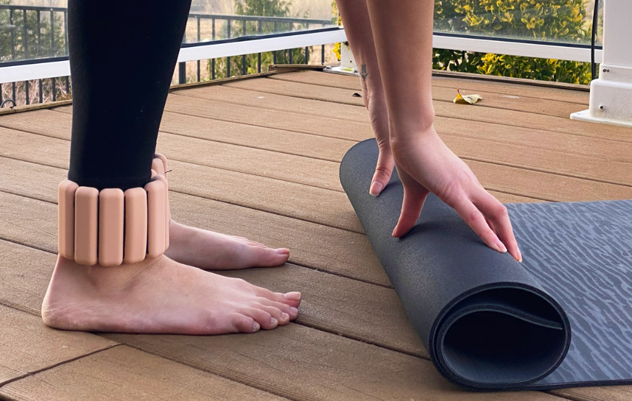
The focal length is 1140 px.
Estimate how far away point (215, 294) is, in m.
1.087
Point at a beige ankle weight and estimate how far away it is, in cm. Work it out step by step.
Location: (115, 220)
Edges: (58, 235), (168, 206)
Span in pixels = √((168 - 58)² + (235 - 206)²) = 114 px
Physical span ≈ 10.5 cm
Depth = focal length × physical span / span in pixels = 1140 × 10.5 / 114 = 105.0 cm
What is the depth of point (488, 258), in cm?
101.5
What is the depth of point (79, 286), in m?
1.076
